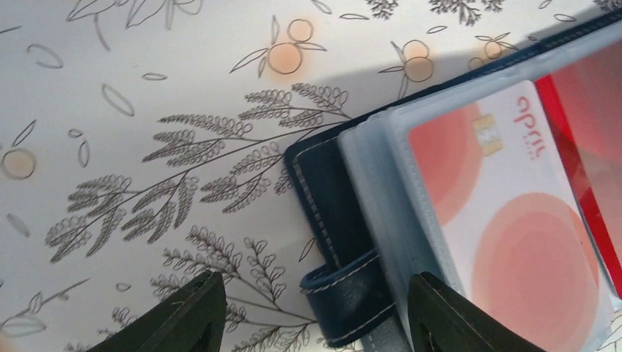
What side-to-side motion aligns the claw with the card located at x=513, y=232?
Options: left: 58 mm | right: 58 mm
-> right: 58 mm
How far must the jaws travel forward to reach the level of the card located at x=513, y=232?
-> 7 mm
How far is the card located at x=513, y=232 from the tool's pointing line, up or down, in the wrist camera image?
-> up: 16 mm
